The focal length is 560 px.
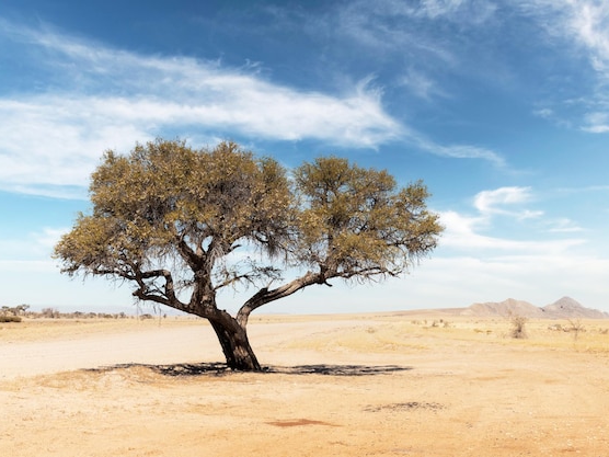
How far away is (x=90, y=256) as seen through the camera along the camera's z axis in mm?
20270

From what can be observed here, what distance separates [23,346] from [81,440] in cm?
3224

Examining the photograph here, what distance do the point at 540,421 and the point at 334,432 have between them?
16.2ft

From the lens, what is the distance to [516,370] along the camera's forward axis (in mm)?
25007

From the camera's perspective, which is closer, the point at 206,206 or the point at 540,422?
the point at 540,422

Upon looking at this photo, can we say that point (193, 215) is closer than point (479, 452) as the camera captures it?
No

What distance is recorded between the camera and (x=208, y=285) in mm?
21654

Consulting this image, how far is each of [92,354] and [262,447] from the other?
25772mm

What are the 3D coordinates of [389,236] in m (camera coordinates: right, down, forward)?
(3.59, 0.32, 23.80)

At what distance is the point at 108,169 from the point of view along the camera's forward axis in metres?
22.3

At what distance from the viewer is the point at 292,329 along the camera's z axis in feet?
245

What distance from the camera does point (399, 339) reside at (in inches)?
1930

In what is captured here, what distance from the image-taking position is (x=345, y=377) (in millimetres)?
22947

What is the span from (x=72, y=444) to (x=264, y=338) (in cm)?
4476

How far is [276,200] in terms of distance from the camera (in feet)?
70.8

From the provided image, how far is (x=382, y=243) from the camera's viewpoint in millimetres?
22295

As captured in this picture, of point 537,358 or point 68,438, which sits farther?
point 537,358

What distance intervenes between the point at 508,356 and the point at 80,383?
24324mm

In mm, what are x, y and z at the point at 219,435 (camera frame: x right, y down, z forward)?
(-1698, 4139, 11204)

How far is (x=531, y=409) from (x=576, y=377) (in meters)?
9.22

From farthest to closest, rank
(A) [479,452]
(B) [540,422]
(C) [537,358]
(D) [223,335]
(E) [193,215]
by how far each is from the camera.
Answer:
1. (C) [537,358]
2. (D) [223,335]
3. (E) [193,215]
4. (B) [540,422]
5. (A) [479,452]

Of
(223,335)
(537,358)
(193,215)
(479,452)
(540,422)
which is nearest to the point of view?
(479,452)

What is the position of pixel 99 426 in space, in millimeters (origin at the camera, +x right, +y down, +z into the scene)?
(-4464, 4309, 12143)
